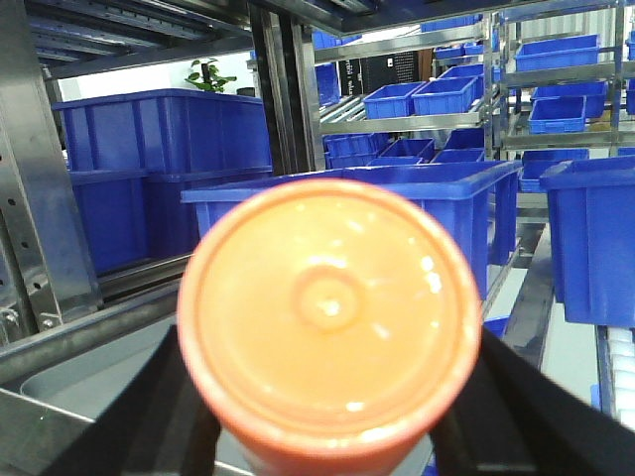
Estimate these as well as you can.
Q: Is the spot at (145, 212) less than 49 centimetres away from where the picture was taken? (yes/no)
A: no
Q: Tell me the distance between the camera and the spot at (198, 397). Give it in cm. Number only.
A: 9.2
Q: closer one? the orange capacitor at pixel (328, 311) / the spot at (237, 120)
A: orange capacitor at pixel (328, 311)
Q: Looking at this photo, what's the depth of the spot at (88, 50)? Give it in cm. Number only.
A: 117.9
